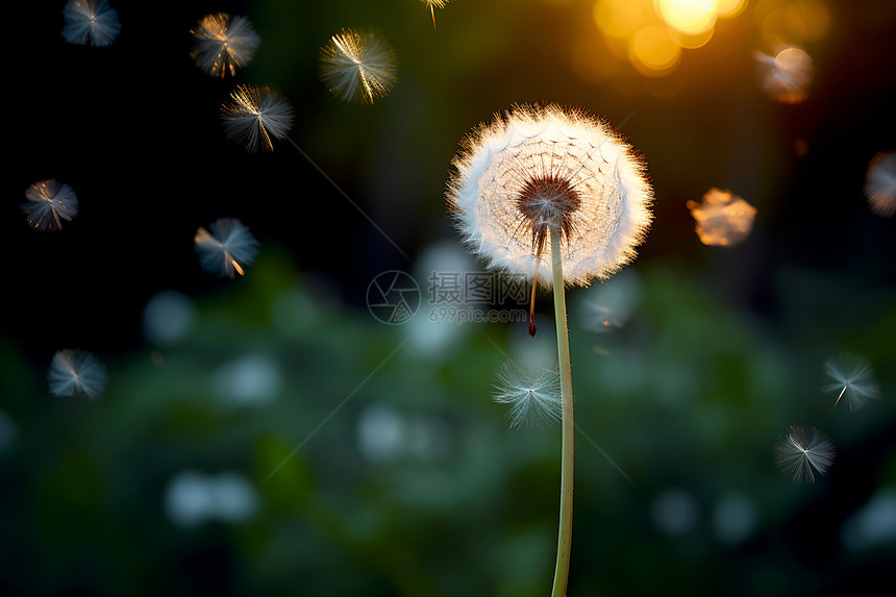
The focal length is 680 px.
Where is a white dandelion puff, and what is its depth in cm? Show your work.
Pixel: (549, 194)
Endpoints: (455, 169), (649, 219)
Size in the image = √((649 - 455)² + (219 - 169)²) = 200 px
Physical size ≈ 4.2 cm
Distance = focal length × physical size / size in the image = 680 × 4.2 / 200 = 14.3 cm
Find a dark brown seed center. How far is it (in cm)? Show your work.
Pixel: (548, 206)
Endpoints: (540, 252), (551, 174)
Size in the image = √((551 - 540)² + (252 - 174)²) = 79 px
Physical size ≈ 1.6 cm
Distance = focal length × physical size / size in the image = 680 × 1.6 / 79 = 13.8 cm
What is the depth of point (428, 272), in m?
0.189
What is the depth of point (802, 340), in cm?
18.2
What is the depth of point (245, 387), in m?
0.196
